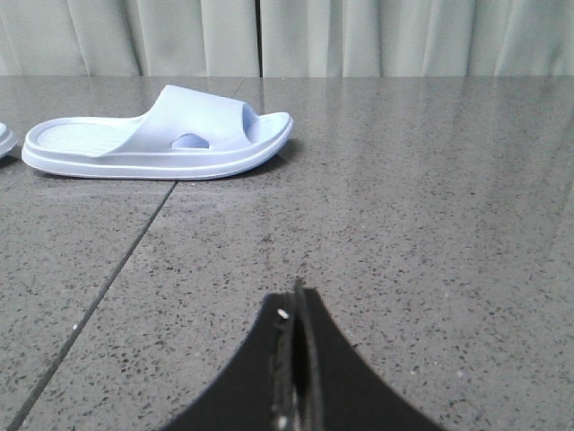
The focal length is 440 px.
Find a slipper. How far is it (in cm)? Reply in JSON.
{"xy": [195, 135], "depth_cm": 36.8}
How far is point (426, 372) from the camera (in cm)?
19.6
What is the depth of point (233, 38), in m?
0.698
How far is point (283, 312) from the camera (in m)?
0.099
